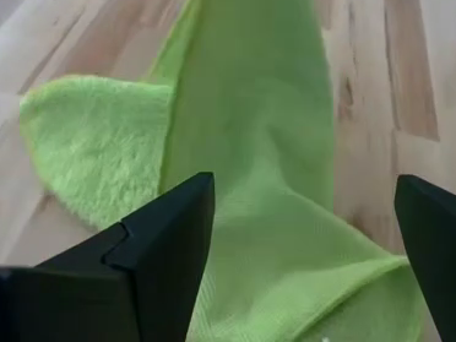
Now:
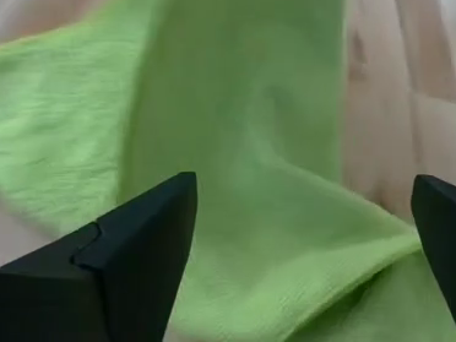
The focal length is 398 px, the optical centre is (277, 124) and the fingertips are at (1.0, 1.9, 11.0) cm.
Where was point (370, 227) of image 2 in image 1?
[348, 247]
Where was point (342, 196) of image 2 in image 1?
[325, 220]
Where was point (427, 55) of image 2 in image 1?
[410, 98]
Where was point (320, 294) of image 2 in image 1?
[308, 313]
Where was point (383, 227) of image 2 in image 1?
[361, 249]
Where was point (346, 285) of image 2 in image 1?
[329, 303]
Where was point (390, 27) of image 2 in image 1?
[379, 74]
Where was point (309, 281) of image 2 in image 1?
[299, 300]
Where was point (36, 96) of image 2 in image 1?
[85, 126]
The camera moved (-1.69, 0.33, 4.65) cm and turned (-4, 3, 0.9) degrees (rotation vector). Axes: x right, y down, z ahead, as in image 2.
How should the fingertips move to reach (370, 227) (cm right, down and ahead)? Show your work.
In image 1: (348, 247)
Lens distortion: small
With the camera's turn undone = (348, 247) rotated by (4, -3, -0.9) degrees = (327, 215)
Disparity in x = 327 - 370 = -43 px
Pixels from centre = 327 - 277 = 50 px
Depth = (focal length × move right - pixels from centre × move ahead) / disparity = (398 × (-1.69) - 50 × 4.65) / (-43) = (-672.62 - 232.5) / (-43) = -905.12 / (-43) = 21.0 cm
Right of the camera = (x - centre x) × depth / focal length = (370 - 277) × 21.0 / 398 = 4.9 cm
Down from the camera = (y - centre y) × depth / focal length = (227 - 124) × 21.0 / 398 = 5.4 cm
Offset = (right, down, depth) - fingertips = (4.9, 5.4, 21.0) - (1.0, 1.9, 11.0) = (3.9, 3.5, 10.0) cm
Between the fingers? no
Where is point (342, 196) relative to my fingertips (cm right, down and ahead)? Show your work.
In image 1: (325, 220)
Lens distortion: small
With the camera's turn undone = (325, 220) rotated by (4, -3, -0.9) degrees = (305, 190)
Disparity in x = 305 - 342 = -37 px
Pixels from centre = 305 - 277 = 28 px
Depth = (focal length × move right - pixels from centre × move ahead) / disparity = (398 × (-1.69) - 28 × 4.65) / (-37) = (-672.62 - 130.2) / (-37) = -802.82 / (-37) = 21.7 cm
Right of the camera = (x - centre x) × depth / focal length = (342 - 277) × 21.7 / 398 = 3.5 cm
Down from the camera = (y - centre y) × depth / focal length = (196 - 124) × 21.7 / 398 = 3.9 cm
Offset = (right, down, depth) - fingertips = (3.5, 3.9, 21.7) - (1.0, 1.9, 11.0) = (2.5, 2.0, 10.7) cm
Between the fingers? no
